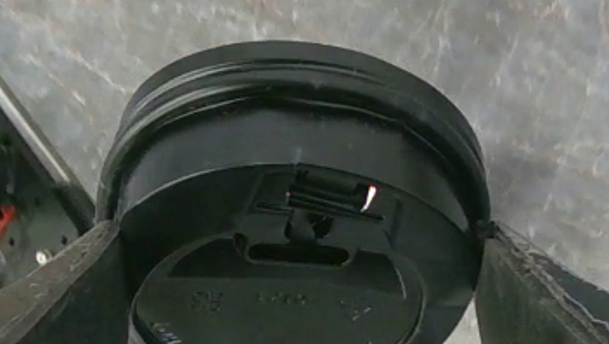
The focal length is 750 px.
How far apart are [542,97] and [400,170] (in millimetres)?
259

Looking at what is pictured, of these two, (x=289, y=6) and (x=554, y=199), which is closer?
(x=554, y=199)

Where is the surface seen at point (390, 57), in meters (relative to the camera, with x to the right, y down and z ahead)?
(0.047, -0.063, 0.407)

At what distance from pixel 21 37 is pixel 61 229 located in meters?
0.157

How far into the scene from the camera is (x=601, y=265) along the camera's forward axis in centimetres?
34.7

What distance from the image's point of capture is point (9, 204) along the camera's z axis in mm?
549

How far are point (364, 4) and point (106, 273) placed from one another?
1.061 feet

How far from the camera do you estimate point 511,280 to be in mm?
116

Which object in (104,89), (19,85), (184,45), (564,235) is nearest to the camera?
(564,235)

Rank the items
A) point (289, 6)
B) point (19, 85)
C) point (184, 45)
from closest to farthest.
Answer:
1. point (289, 6)
2. point (184, 45)
3. point (19, 85)

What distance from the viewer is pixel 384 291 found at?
14.3cm

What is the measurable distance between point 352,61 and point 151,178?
4.1cm

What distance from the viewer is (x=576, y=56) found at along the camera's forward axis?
1.168ft

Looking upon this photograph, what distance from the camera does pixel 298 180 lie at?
125 millimetres

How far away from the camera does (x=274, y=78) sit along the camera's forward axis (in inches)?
5.09

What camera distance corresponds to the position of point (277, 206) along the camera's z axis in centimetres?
12.9

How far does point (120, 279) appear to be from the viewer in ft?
0.427

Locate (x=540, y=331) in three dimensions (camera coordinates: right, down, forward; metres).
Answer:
(0.032, 0.021, 0.101)

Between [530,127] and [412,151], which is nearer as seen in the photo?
[412,151]

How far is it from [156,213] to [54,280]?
26mm

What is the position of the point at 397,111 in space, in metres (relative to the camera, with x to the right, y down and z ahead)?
(0.016, -0.011, 0.132)

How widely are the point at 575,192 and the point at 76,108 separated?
13.74 inches
